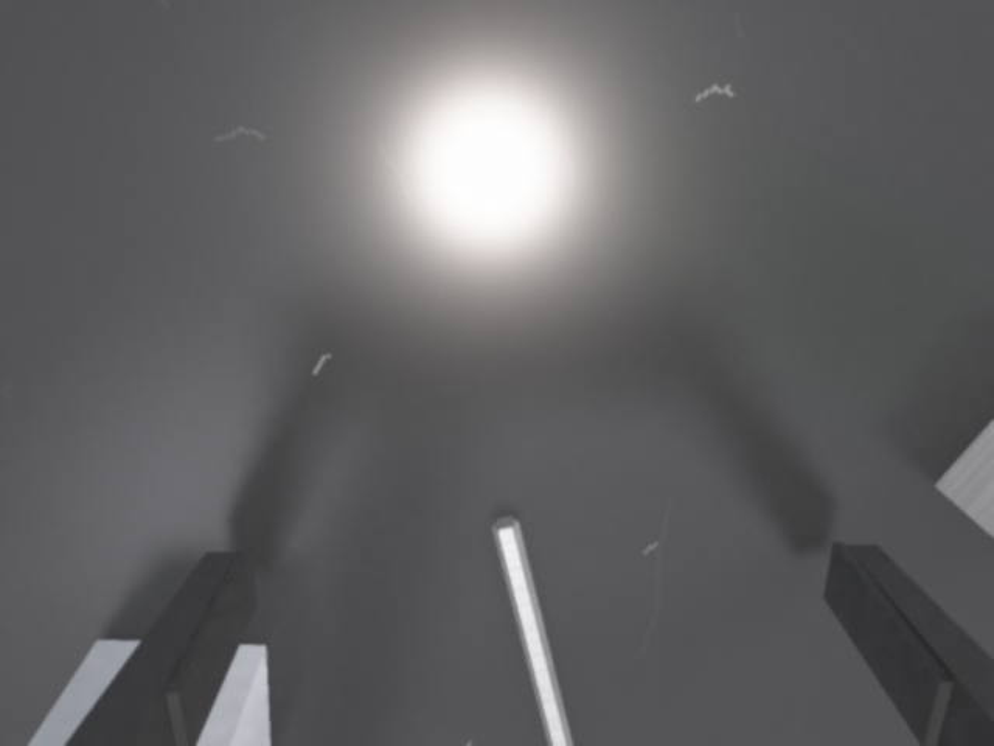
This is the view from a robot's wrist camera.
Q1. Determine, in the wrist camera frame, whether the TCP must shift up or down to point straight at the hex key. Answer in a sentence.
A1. Seen from the hand camera, aiming at the hex key calls for a shift down.

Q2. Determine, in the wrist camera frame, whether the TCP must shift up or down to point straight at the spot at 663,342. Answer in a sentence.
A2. Seen from the hand camera, aiming at the spot at 663,342 calls for a shift up.

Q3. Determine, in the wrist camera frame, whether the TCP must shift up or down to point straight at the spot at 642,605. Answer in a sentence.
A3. Seen from the hand camera, aiming at the spot at 642,605 calls for a shift down.

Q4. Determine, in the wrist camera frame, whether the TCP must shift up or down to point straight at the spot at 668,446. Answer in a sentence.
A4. Seen from the hand camera, aiming at the spot at 668,446 calls for a shift up.

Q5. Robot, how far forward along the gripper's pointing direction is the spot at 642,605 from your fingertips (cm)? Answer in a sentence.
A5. Measured along the approach axis, the fingertips are short of the spot at 642,605 by 0.6 cm.

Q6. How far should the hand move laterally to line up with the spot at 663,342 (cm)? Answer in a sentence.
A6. The side-to-side move that centers the gripper on the spot at 663,342 is 2.0 cm to the right.

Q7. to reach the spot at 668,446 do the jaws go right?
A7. yes

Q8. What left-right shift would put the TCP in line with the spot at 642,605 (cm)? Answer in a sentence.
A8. The left-right offset of the spot at 642,605 with respect to the end effector is 2.0 cm to the right.

